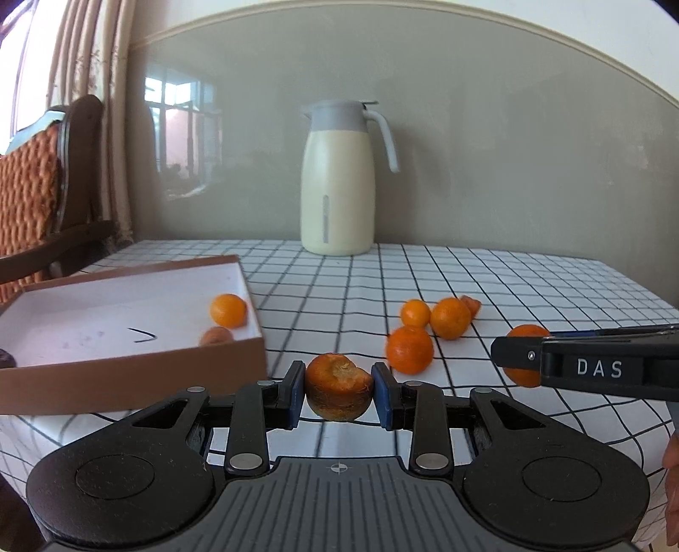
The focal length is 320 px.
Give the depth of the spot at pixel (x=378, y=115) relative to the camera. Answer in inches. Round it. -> Approximately 18 inches
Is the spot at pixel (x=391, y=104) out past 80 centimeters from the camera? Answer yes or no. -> No
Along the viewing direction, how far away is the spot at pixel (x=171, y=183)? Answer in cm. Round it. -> Approximately 65 centimeters
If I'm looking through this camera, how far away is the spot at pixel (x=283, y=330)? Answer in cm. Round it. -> Approximately 31 centimeters
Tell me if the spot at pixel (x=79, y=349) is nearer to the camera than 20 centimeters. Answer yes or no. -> No
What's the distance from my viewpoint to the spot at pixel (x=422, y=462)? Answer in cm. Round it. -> Approximately 6 centimeters
